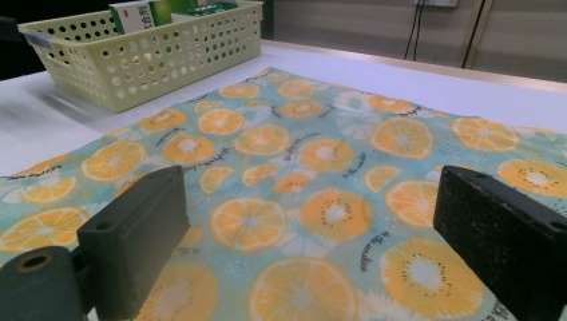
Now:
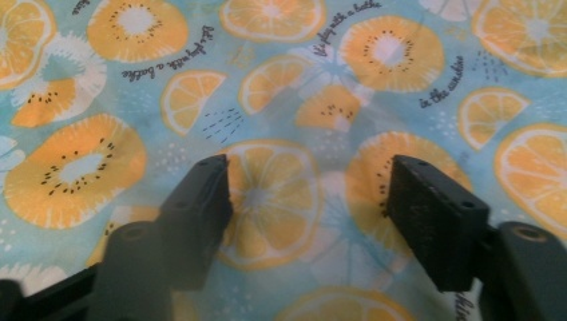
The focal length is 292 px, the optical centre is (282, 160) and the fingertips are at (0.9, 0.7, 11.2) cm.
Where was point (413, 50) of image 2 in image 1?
[338, 152]
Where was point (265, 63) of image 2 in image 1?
[256, 165]
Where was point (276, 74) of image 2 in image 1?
[262, 170]
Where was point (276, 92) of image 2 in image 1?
[262, 177]
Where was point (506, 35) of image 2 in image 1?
[387, 143]
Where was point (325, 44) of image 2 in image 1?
[290, 154]
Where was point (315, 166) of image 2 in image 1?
[283, 208]
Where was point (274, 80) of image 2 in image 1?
[261, 172]
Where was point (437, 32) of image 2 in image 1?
[351, 144]
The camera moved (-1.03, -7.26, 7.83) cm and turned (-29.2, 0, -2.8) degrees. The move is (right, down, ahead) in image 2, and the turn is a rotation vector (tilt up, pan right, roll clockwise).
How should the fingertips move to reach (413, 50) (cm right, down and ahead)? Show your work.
In image 1: (338, 152)
Lens distortion: small
With the camera's turn undone = (338, 152) rotated by (29.2, 0, 2.8) degrees = (351, -10)
Parallax in x = 351 - 413 = -62 px
Pixels from centre = 351 - 282 = 69 px
Depth = (focal length · move right - pixels from centre · move ahead) / parallax = (292 · (-1.03) - 69 · 7.83) / (-62) = (-300.76 - 540.27) / (-62) = -841.03 / (-62) = 13.6 cm
Right of the camera = (x - centre x) · depth / focal length = (413 - 282) · 13.6 / 292 = 6.1 cm
Down from the camera = (y - centre y) · depth / focal length = (50 - 160) · 13.6 / 292 = -5.1 cm
From the fingertips = (right, down, depth) - fingertips = (6.1, -5.1, 13.6) - (0.9, 0.7, 11.2) = (5.2, -5.8, 2.4) cm
Between the fingers? no
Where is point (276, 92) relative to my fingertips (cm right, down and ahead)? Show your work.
In image 1: (262, 177)
Lens distortion: small
With the camera's turn undone = (262, 177) rotated by (29.2, 0, 2.8) degrees = (263, 17)
Parallax in y = 17 - 92 = -75 px
Pixels from centre = 17 - 160 = -143 px
Depth = (focal length · move down - pixels from centre · move ahead) / parallax = (292 · (-7.26) - (-143) · 7.83) / (-75) = (-2119.92 - (-1119.69)) / (-75) = -1000.23 / (-75) = 13.3 cm
Right of the camera = (x - centre x) · depth / focal length = (276 - 282) · 13.3 / 292 = -0.3 cm
Down from the camera = (y - centre y) · depth / focal length = (92 - 160) · 13.3 / 292 = -3.1 cm
From the fingertips = (right, down, depth) - fingertips = (-0.3, -3.1, 13.3) - (0.9, 0.7, 11.2) = (-1.2, -3.8, 2.1) cm
Between the fingers? no
